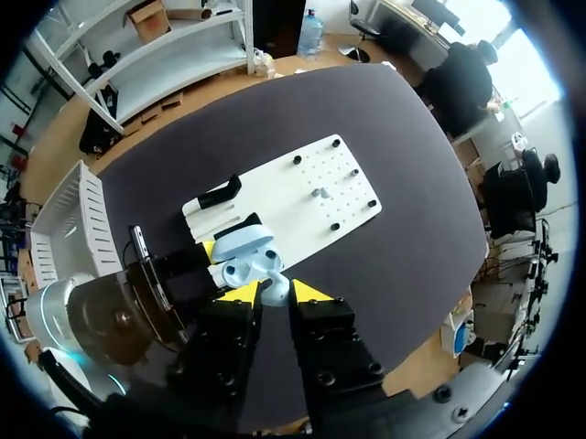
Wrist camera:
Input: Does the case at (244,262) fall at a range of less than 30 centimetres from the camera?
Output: Yep
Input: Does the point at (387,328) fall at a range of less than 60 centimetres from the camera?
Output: Yep
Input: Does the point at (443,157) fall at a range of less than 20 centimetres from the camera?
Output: Nope
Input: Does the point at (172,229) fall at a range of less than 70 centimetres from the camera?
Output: Yep
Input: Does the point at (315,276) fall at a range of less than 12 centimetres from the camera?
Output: Nope
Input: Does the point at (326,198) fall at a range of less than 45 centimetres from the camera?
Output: Yep
